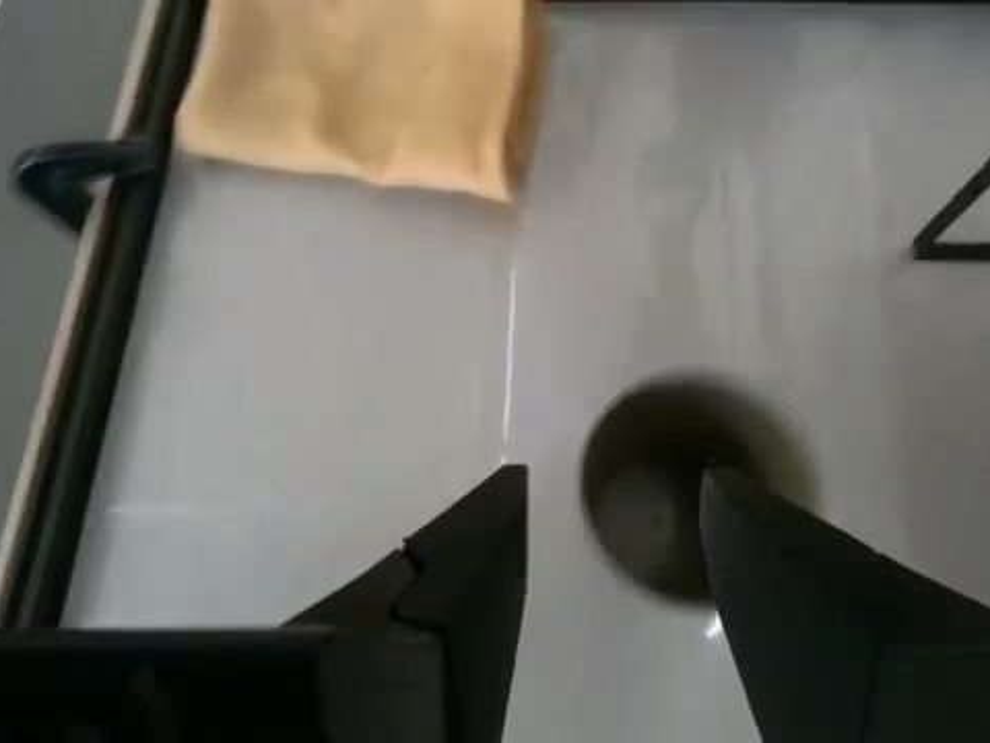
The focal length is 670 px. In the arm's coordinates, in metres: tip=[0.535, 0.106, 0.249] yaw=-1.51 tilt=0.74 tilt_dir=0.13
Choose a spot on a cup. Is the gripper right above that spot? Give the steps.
Cup: at (685, 506)
Where the gripper would land: (610, 597)
Error right in the picture ≈ 0.039 m
Error up in the picture ≈ 0.043 m
Picture right, in the arm's axes = (cos(yaw), sin(yaw)) = (cos(-1.51), sin(-1.51)) = (0.061, -0.998)
Picture up, in the arm's axes = (-sin(yaw), cos(yaw)) = (0.998, 0.061)
Move = error right * picture right + error up * picture up = 0.039 * (0.061, -0.998) + 0.043 * (0.998, 0.061) = (0.045, -0.036) m
Goal = tip + move = (0.535, 0.106) + (0.045, -0.036) = (0.580, 0.070) m
Distance to move = sqrt(0.045^2 + (-0.036)^2) = 0.058 m
Lined up (within 0.02 m)? 0.058 >= 0.02, so no
